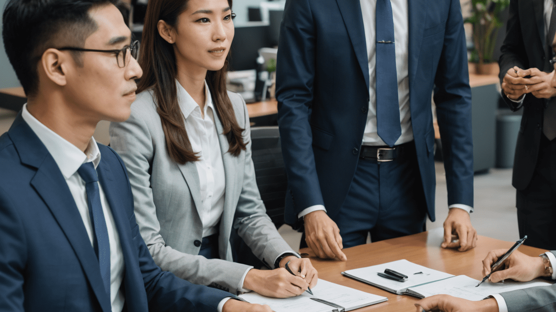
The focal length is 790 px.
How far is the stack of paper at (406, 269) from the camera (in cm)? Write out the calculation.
Edges: (341, 272), (452, 275)
Physical size ≈ 29.2 cm
Apparent size = √((452 − 341)² + (275 − 272)²) = 111 px
Depth = focal length × physical size ÷ apparent size = 790 × 29.2 ÷ 111 = 207.8 cm
